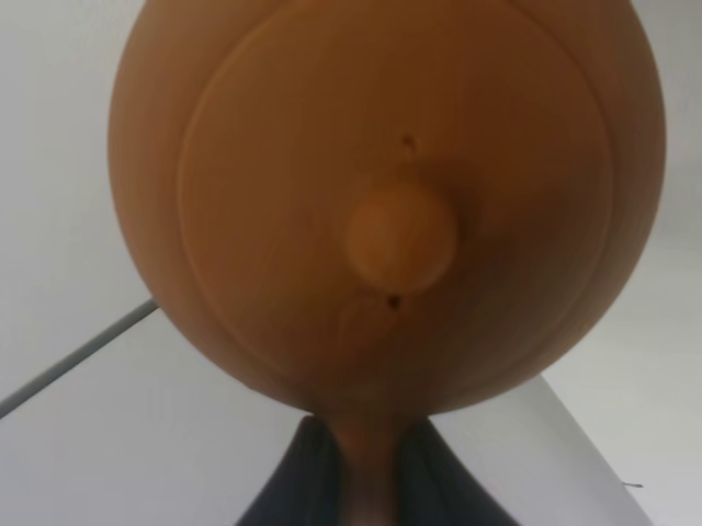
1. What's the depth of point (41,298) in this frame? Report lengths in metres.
Looks like 0.238 m.
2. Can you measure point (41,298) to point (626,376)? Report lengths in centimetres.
They're about 22.2 cm apart.
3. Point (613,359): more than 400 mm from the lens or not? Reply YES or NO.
NO
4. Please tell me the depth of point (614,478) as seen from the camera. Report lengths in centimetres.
Estimated at 32.6 cm.
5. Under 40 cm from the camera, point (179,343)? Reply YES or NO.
YES
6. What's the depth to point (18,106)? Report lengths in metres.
The depth is 0.225 m.
